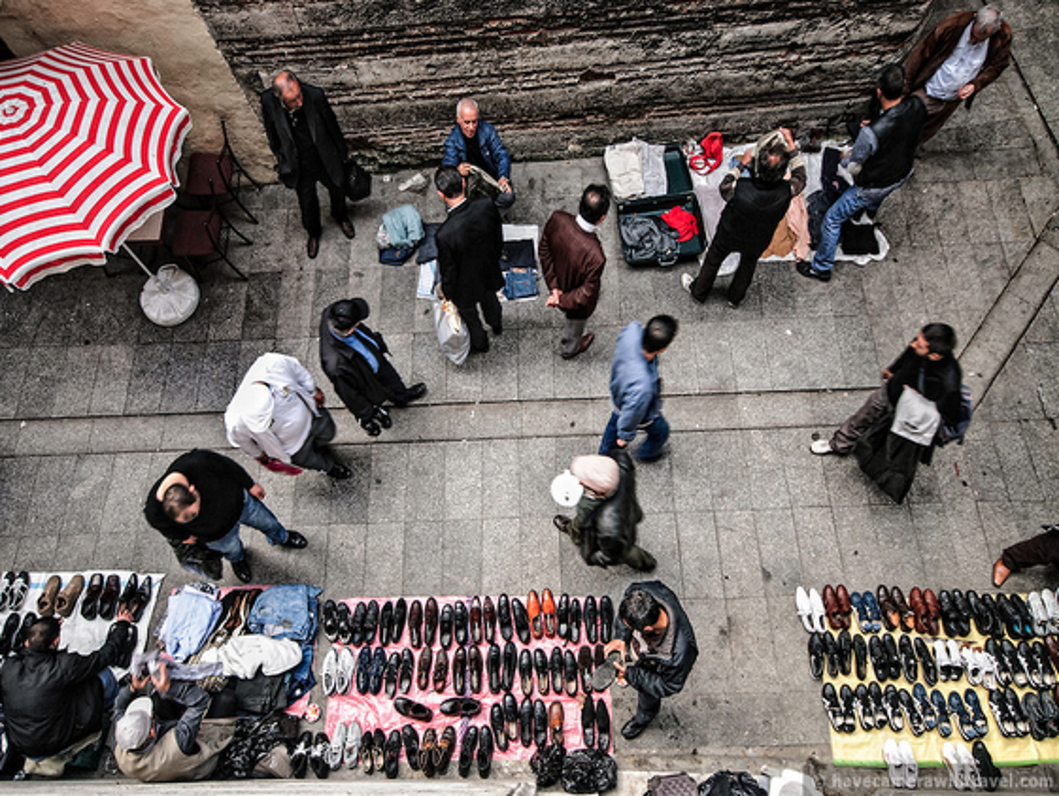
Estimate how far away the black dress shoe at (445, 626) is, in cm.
595.7
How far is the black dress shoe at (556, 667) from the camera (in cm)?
578.1
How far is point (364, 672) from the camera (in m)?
5.820
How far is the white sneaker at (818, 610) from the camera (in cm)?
588.3
